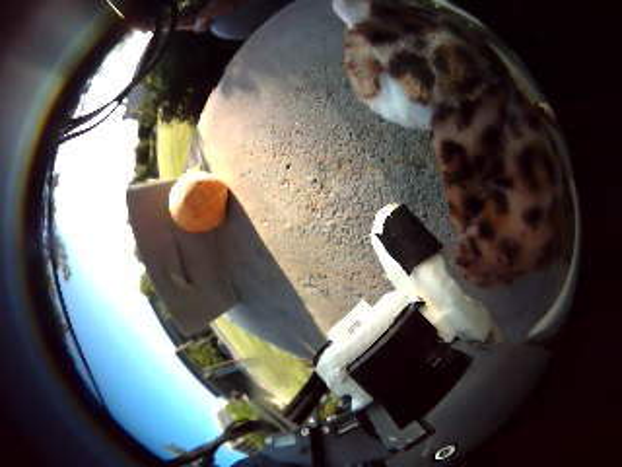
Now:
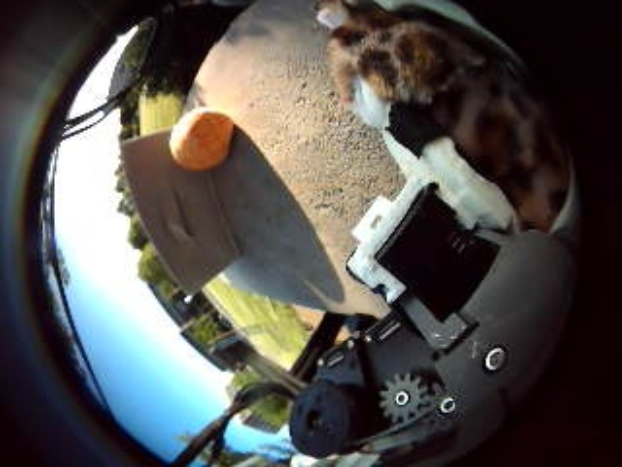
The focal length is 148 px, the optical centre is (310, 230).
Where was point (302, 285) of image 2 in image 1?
[295, 340]
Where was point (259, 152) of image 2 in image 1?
[251, 224]
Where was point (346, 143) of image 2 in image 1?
[329, 236]
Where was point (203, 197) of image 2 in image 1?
[203, 248]
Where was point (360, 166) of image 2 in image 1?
[343, 260]
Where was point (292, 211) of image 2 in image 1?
[282, 282]
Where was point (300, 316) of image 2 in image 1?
hidden
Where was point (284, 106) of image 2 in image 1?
[271, 185]
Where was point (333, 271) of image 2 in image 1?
[321, 337]
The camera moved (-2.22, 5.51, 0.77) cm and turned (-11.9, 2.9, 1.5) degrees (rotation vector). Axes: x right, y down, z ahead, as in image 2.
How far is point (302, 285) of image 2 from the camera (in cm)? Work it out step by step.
Same point in image 1: (295, 340)
Lens distortion: too large to triangulate
Depth ≈ 28.1 cm
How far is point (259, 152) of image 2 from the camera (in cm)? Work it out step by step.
Same point in image 1: (251, 224)
Lens distortion: too large to triangulate
Depth ≈ 16.9 cm
